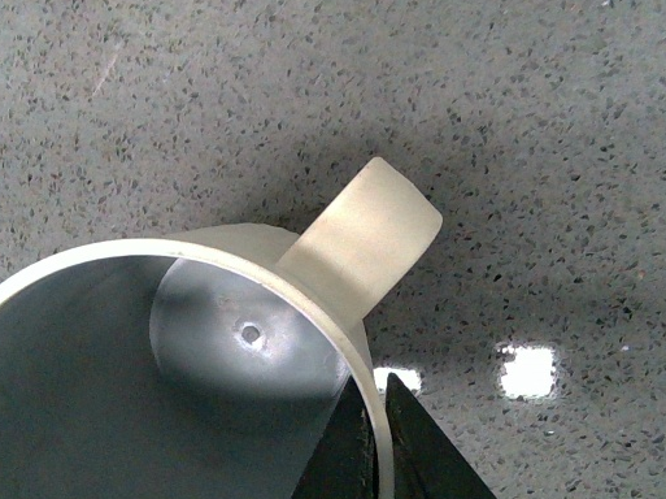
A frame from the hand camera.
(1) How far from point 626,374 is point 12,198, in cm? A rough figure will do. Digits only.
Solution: 23
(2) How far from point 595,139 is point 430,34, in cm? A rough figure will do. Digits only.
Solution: 6
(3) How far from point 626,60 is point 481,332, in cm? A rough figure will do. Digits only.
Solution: 10
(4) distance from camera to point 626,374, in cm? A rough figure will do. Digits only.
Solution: 17
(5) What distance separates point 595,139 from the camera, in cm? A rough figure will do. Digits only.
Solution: 17
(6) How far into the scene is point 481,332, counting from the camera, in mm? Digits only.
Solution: 175
